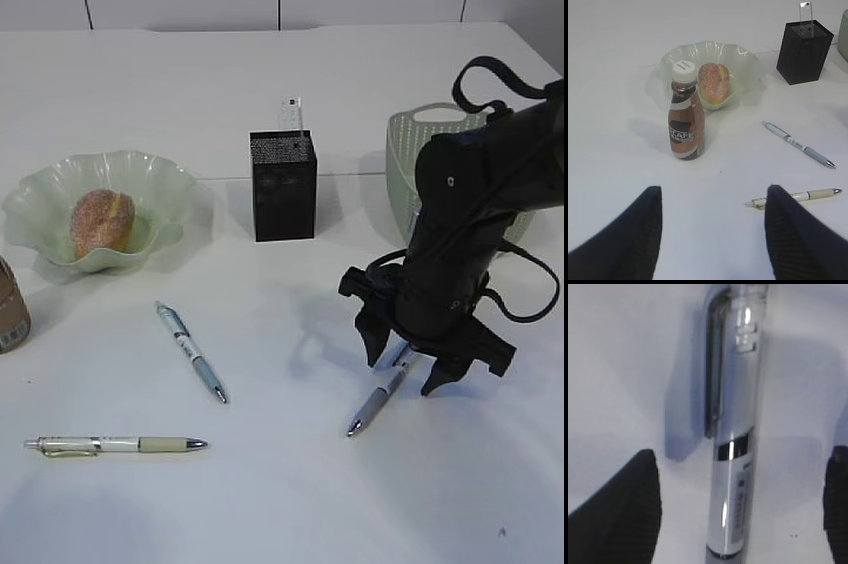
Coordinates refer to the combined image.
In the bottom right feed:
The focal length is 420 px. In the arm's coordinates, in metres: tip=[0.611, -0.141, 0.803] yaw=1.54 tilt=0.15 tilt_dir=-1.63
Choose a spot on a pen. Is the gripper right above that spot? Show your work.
Pen: pixel (737, 440)
Spot straight below the gripper: (738, 459)
Gap right in the picture ~ 0.000 m
Gap up in the picture ~ 0.008 m
Picture right, in the arm's axes = (cos(yaw), sin(yaw)) = (cos(1.54), sin(1.54)) = (0.031, 1.000)
Picture up, in the arm's axes = (-sin(yaw), cos(yaw)) = (-1.000, 0.031)
Move = gap right * picture right + gap up * picture up = 0.000 * (0.031, 1.000) + 0.008 * (-1.000, 0.031) = (-0.008, 0.000) m
Goal = tip + move = (0.611, -0.141) + (-0.008, 0.000) = (0.603, -0.141) m
Length of the move = sqrt((-0.008)**2 + 0.000**2) = 0.008 m
Lined up (within 0.02 m)? 0.008 < 0.02, so yes
